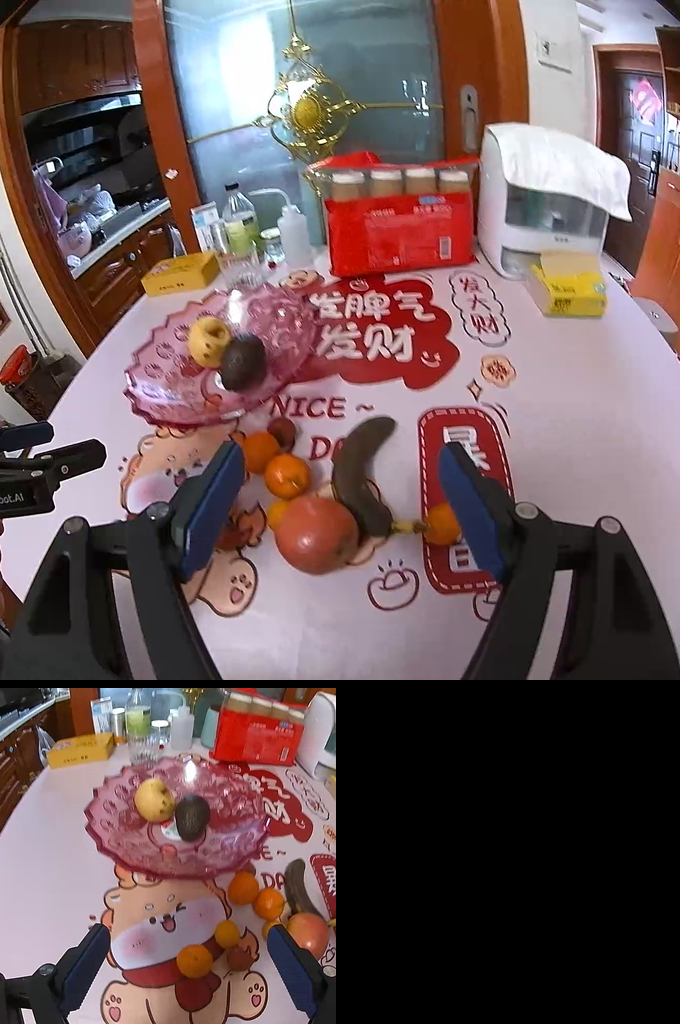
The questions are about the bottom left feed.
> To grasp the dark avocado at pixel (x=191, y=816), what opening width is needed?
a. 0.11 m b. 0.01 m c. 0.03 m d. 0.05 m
d. 0.05 m
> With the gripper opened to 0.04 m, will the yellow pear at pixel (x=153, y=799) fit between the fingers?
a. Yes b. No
b. No
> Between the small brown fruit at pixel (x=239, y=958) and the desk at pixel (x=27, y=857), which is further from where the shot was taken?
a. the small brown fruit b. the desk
b. the desk
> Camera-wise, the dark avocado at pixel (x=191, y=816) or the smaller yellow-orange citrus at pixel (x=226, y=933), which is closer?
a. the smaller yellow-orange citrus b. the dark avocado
a. the smaller yellow-orange citrus
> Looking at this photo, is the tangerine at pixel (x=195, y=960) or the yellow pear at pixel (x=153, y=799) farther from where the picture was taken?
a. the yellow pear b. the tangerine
a. the yellow pear
